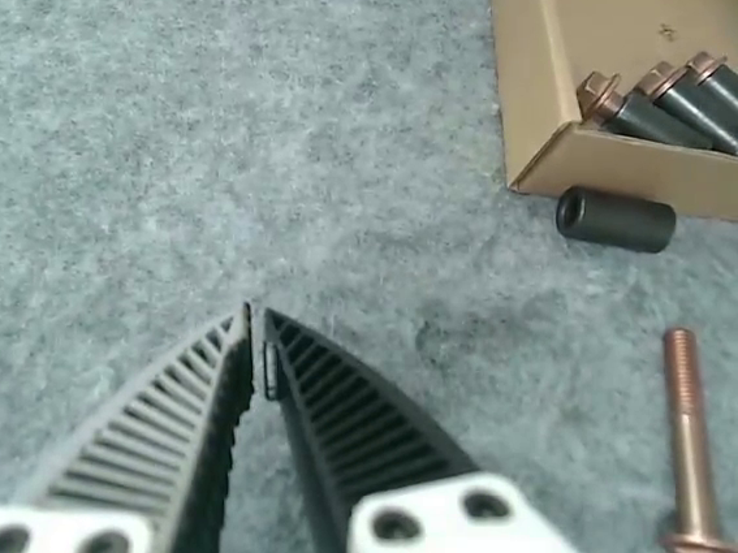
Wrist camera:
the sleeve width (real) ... 0.017 m
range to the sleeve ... 0.191 m
